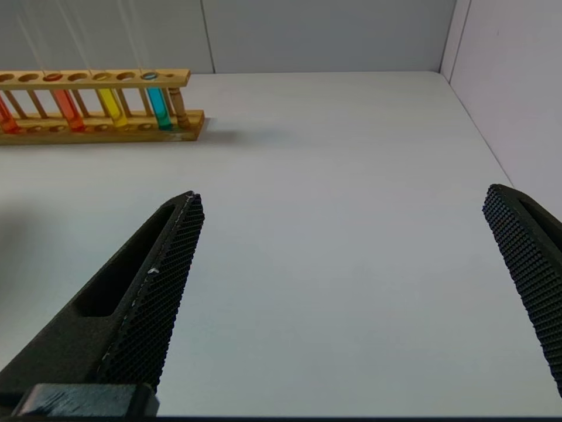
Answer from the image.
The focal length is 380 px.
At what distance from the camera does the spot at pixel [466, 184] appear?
About 45 centimeters.
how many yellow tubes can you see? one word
One
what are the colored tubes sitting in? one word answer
Rack
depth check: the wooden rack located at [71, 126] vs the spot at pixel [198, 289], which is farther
The wooden rack located at [71, 126].
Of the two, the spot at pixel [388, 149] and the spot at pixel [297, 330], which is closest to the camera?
The spot at pixel [297, 330].
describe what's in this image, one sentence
A wooden rack holding red, yellow and blue tubes sits at the back left of a mostly empty white surface, with two black textured gripper fingers in the foreground.
